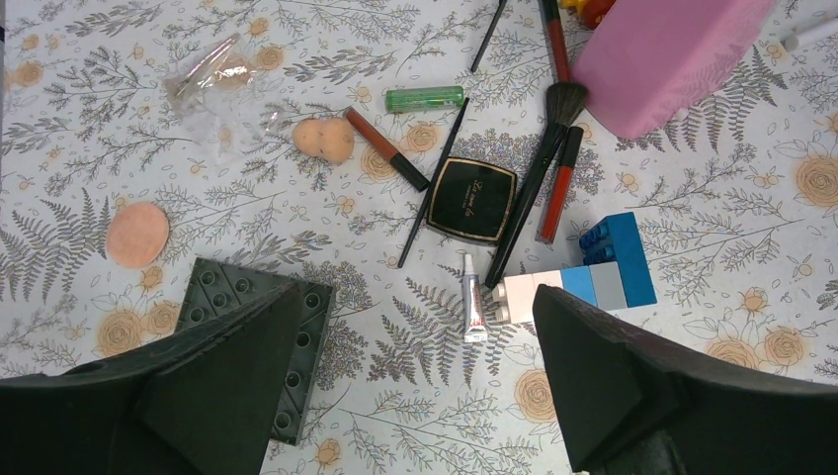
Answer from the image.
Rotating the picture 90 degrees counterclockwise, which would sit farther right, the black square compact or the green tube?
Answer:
The black square compact
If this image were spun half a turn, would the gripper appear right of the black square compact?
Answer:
Yes
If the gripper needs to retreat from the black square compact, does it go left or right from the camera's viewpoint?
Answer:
Left
